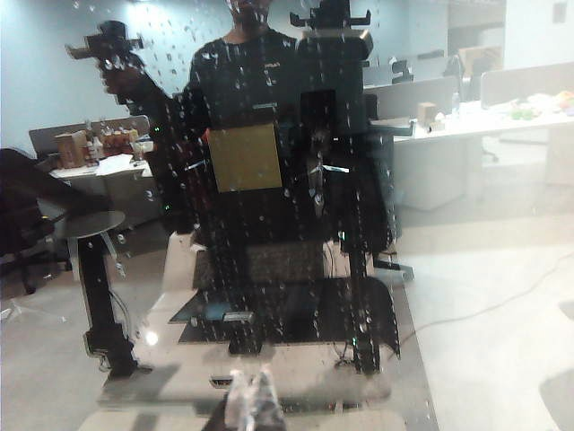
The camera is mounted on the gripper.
Ranking the point at x=153, y=337 and the point at x=98, y=290 by distance from the camera, which comes out farther?
point at x=153, y=337
How far is the point at x=208, y=412 from me, looking through this camera (centimetres)? Leave out the unit.
92.7
distance camera the point at x=108, y=361
(in centimetres) Leave out the unit.
101.9
Give the depth of the point at x=357, y=383 relative to the camera. (in centimetres) Leave out the unit.
93.1
the point at x=218, y=396 or the point at x=149, y=320 nearer to camera
point at x=218, y=396
